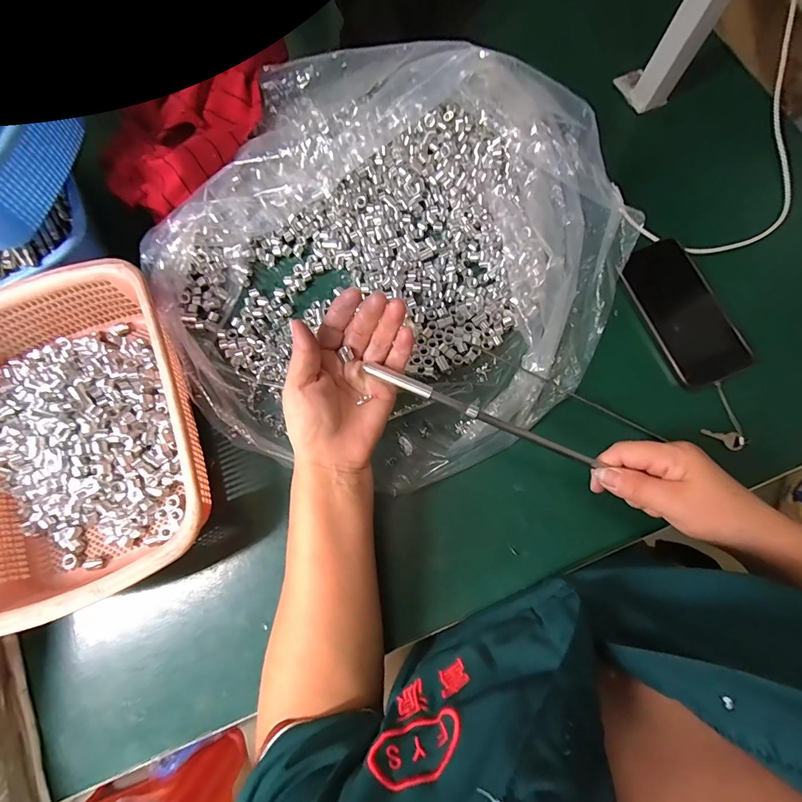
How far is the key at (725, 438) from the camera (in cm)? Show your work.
Opposite edges: (703, 428), (741, 450)
Actual size ≈ 4.3 cm
Size in the image = √((741 - 703)² + (450 - 428)²) = 44 px
Focal length ≈ 400 px
Depth = focal length × actual size / size in the image = 400 × 4.3 / 44 = 39.1 cm
